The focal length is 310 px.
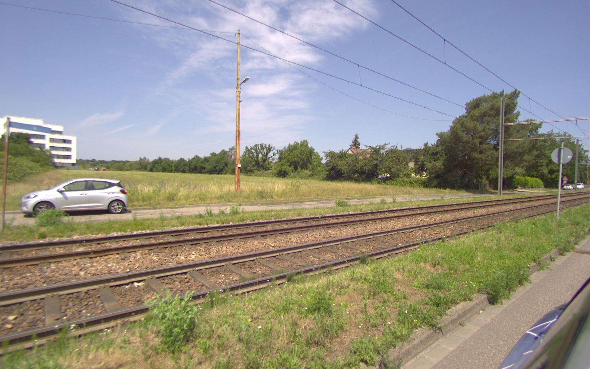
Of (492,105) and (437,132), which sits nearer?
(492,105)

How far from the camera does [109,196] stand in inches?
513

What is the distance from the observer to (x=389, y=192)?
30824 millimetres

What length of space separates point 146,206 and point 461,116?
4696cm

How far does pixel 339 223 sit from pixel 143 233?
651 cm

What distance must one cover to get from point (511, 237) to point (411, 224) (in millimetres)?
4521

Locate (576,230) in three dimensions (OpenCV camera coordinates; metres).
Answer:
(7.99, 1.32, 8.54)

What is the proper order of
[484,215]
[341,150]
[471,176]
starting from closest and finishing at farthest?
[484,215]
[471,176]
[341,150]

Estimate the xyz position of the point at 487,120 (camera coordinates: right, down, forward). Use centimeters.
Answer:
(2737, -810, 4246)

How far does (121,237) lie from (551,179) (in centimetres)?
10036

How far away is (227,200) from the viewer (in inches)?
751

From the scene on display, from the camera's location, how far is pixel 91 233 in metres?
8.49

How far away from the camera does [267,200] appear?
20.6 metres

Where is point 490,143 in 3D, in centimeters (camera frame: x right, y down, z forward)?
(2668, -487, 4072)

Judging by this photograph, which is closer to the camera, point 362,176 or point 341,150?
point 362,176

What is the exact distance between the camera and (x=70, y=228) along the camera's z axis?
333 inches

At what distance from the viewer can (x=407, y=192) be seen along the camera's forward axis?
109 feet

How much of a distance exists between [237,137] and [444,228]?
14.5m

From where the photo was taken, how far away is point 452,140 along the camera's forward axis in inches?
1715

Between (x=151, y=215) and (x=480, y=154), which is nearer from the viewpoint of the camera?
(x=151, y=215)

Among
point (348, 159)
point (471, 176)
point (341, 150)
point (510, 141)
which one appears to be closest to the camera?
point (510, 141)

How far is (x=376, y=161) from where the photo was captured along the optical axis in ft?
181

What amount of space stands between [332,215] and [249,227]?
4.26 metres
